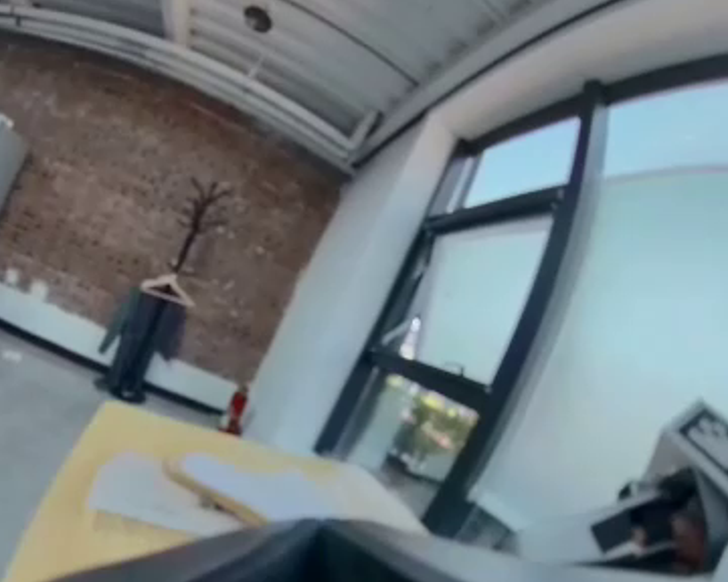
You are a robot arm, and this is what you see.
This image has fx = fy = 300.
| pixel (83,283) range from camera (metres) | 1.84 |
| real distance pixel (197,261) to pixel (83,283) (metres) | 0.94 |
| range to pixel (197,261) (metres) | 2.27 |
